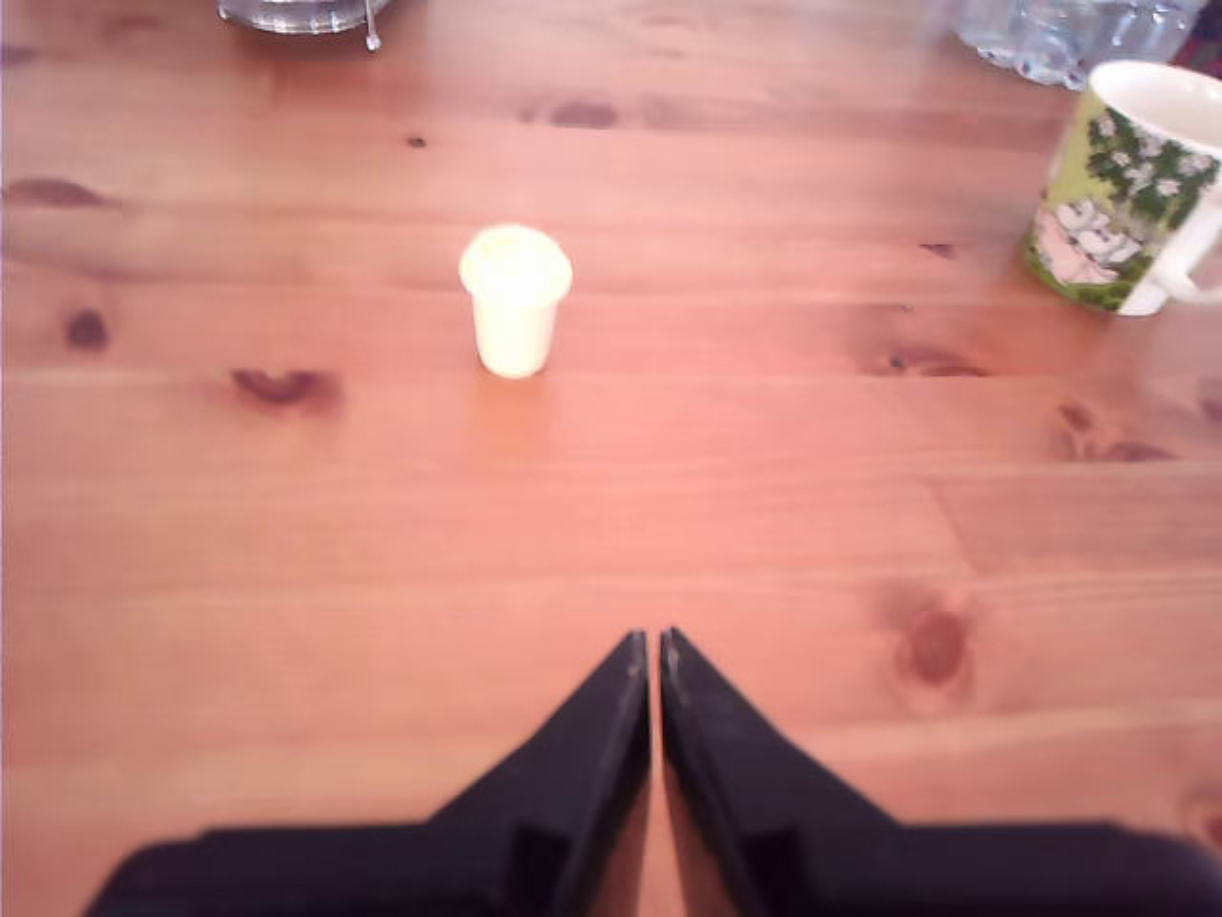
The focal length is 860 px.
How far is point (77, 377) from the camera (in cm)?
28.2
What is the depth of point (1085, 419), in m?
0.325
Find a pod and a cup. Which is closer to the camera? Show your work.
Pod: at (514, 298), depth ≈ 27.9 cm
Cup: at (1129, 186), depth ≈ 35.3 cm
Comparison: 27.9 < 35.3
Closer: pod
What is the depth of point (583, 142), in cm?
41.8
